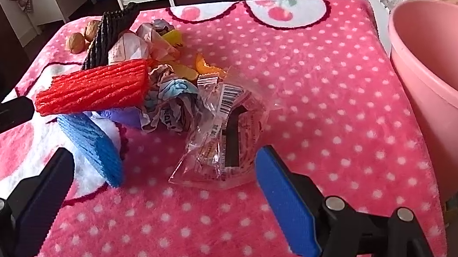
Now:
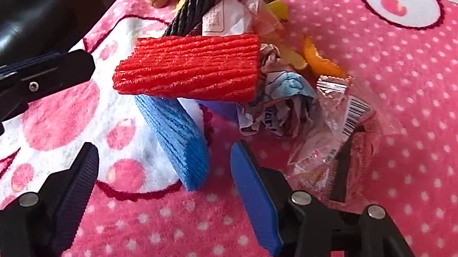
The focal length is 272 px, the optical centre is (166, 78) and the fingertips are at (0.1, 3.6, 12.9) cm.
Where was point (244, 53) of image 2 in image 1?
[137, 71]
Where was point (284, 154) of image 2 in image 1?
[184, 142]
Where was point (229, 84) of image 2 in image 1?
[120, 92]
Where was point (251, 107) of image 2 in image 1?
[150, 111]
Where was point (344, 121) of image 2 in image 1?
[219, 102]
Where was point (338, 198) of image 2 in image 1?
[233, 165]
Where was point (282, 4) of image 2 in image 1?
[177, 32]
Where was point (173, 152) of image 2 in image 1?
[97, 161]
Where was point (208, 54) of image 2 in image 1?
[106, 77]
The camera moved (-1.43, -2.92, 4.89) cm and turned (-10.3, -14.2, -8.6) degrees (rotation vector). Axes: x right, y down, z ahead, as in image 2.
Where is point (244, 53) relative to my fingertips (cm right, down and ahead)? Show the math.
Same point in image 1: (137, 71)
Lens distortion: too large to triangulate
Estimated depth ≈ 16.9 cm
Right of the camera ≈ 5.0 cm
Down from the camera ≈ -1.6 cm
Offset = (right, down, depth) − fingertips = (5.0, -1.6, 16.9) − (0.1, 3.6, 12.9) = (4.9, -5.2, 4.0) cm
Between the fingers? no
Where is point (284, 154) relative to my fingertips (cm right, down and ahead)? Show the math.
Same point in image 1: (184, 142)
Lens distortion: too large to triangulate
Estimated depth ≈ 17.2 cm
Right of the camera ≈ 8.3 cm
Down from the camera ≈ 5.3 cm
Offset = (right, down, depth) − fingertips = (8.3, 5.3, 17.2) − (0.1, 3.6, 12.9) = (8.2, 1.7, 4.3) cm
Between the fingers? no
